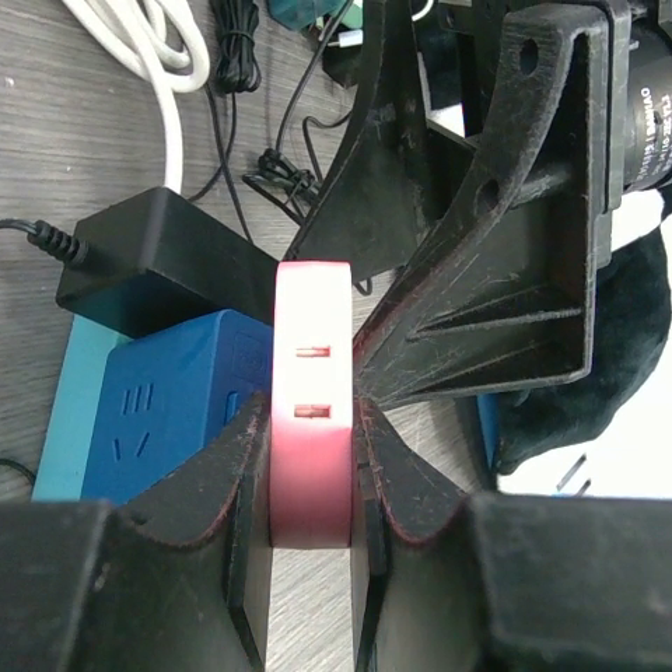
If the image is turned a quarter turn clockwise, does the black adapter seen at 172,269 end up lower or higher than the pink socket block seen at 312,297?
(1) lower (2) higher
Answer: (2)
Filling the blank in 'the black adapter seen at 172,269 is to the ___ of the pink socket block seen at 312,297', which word makes it false, left or right?
(1) right (2) left
Answer: (1)
